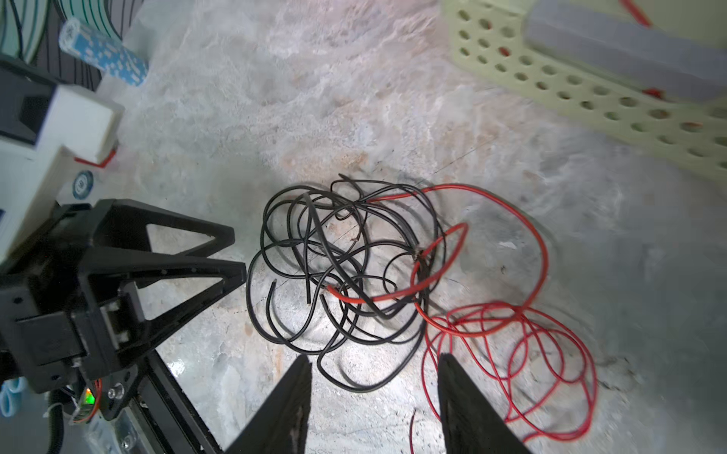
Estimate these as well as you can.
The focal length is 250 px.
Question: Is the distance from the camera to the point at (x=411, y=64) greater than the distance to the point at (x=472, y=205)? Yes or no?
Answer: Yes.

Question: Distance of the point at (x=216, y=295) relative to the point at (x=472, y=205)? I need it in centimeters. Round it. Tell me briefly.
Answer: 19 cm or so.

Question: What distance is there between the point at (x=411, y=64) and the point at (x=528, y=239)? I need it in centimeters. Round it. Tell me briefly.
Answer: About 17 cm.

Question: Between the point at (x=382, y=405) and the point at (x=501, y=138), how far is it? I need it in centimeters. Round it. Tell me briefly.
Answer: Close to 21 cm.

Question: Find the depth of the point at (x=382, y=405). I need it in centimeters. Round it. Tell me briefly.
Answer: I'd estimate 20 cm.

